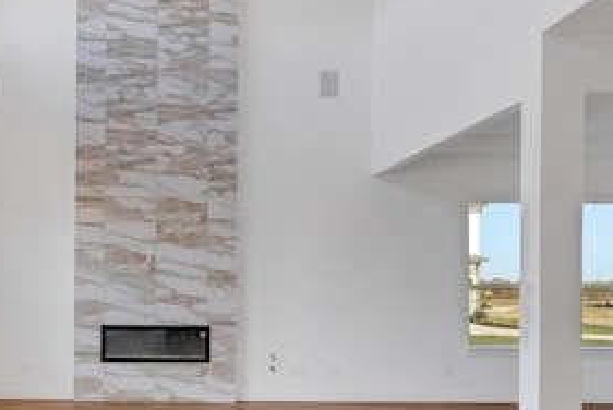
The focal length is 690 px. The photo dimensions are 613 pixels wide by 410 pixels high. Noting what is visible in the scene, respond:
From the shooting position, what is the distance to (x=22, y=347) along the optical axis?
716 cm

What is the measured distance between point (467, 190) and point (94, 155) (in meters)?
4.22

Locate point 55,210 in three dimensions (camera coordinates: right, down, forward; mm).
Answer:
(-2830, 43, 7446)

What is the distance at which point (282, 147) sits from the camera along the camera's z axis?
8084 mm

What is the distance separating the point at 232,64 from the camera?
8017 mm

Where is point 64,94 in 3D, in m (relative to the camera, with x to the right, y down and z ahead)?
(-2.74, -1.26, 7.60)

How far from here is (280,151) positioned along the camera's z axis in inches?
318

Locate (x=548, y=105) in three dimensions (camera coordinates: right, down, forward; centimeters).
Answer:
(140, -57, 466)

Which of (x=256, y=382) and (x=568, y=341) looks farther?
(x=256, y=382)

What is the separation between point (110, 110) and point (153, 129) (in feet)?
1.77

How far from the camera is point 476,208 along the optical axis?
8.45 metres

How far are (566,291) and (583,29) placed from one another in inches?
61.7

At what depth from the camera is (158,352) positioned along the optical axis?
7422mm

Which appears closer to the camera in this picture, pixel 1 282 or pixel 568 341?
pixel 568 341

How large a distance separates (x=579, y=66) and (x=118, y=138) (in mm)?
4745

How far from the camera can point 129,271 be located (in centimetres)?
750

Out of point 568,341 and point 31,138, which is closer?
point 568,341

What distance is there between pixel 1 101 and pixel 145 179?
1.86 metres

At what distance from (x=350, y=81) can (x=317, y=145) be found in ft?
2.63

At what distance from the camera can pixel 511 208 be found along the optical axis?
8.58 m

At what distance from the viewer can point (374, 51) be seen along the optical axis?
834cm
